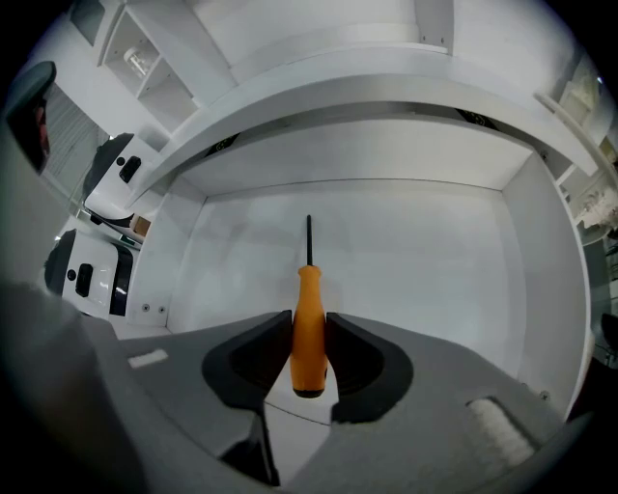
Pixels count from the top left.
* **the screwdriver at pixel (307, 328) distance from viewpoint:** 0.10 m
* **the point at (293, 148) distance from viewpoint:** 0.15 m
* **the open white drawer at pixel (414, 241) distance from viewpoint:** 0.14 m
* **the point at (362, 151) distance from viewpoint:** 0.14 m
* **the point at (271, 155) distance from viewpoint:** 0.17 m
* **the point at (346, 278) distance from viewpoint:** 0.15 m
